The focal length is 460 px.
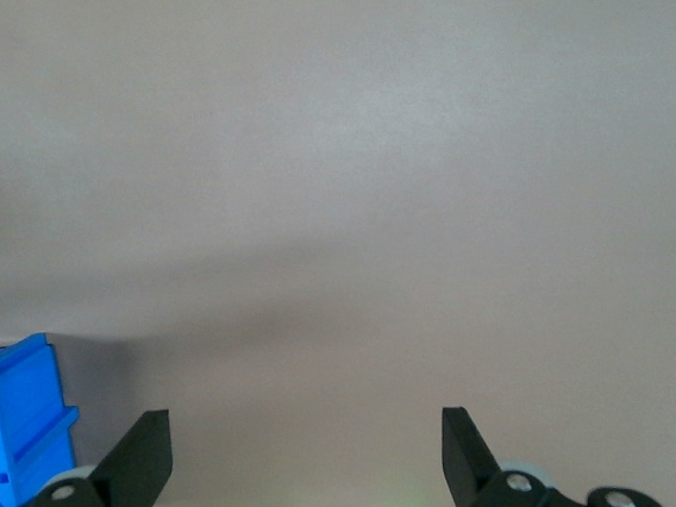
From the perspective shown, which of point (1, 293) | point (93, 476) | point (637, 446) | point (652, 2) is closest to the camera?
point (93, 476)

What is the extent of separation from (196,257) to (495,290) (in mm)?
425

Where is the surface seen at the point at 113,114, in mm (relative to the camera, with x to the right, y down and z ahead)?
(-299, -185, 607)

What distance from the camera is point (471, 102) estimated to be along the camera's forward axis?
610mm

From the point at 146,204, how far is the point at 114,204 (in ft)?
0.146

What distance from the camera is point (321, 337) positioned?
0.666 meters

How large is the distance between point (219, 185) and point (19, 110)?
281mm

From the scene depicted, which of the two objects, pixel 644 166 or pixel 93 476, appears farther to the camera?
pixel 644 166

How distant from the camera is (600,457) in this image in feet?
2.314

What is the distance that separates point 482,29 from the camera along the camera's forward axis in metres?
0.594

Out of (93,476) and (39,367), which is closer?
(93,476)

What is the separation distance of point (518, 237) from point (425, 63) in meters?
0.269

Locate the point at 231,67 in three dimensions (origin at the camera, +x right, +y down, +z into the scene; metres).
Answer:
(-0.140, -0.244, 0.598)

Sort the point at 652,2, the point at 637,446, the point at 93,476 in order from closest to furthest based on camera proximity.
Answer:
the point at 93,476 < the point at 652,2 < the point at 637,446

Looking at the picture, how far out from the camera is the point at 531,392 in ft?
2.246

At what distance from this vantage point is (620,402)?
2.263ft

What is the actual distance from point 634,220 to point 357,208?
1.280 ft

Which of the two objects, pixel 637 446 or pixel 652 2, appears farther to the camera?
pixel 637 446

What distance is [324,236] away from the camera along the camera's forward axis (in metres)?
0.640

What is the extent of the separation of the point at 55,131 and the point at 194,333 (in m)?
0.333

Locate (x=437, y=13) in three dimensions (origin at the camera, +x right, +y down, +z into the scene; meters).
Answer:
(0.129, -0.311, 0.590)

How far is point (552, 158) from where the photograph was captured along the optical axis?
0.625 m

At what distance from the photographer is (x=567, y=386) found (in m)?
0.684
